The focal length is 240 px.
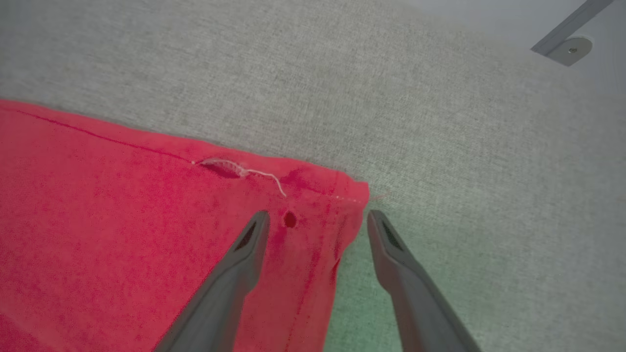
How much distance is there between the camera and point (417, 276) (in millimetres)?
72

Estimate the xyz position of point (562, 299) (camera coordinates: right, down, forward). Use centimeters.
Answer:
(14.9, 7.5, 13.5)

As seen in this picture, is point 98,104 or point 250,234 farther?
point 98,104

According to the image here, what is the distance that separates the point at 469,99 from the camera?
16.5 cm

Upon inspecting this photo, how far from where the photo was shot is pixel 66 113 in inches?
5.14

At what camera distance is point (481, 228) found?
142 millimetres

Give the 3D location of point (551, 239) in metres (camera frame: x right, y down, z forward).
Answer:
(0.150, 0.041, 0.145)

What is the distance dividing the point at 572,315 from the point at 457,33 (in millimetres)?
200

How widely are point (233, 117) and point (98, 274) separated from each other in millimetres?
103

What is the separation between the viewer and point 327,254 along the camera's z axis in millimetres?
124

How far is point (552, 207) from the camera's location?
151 mm

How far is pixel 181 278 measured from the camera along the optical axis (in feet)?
0.377

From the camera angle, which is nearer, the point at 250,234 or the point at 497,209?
the point at 250,234

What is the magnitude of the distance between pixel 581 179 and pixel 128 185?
0.280m

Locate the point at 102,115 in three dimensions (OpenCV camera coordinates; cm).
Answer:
(-12.0, -3.4, 13.5)

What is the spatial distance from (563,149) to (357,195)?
0.506 ft

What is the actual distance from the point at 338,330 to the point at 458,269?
0.074m

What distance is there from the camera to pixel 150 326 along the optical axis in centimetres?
10.9

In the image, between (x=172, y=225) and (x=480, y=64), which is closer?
(x=172, y=225)

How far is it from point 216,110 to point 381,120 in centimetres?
10.0

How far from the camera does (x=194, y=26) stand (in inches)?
6.26
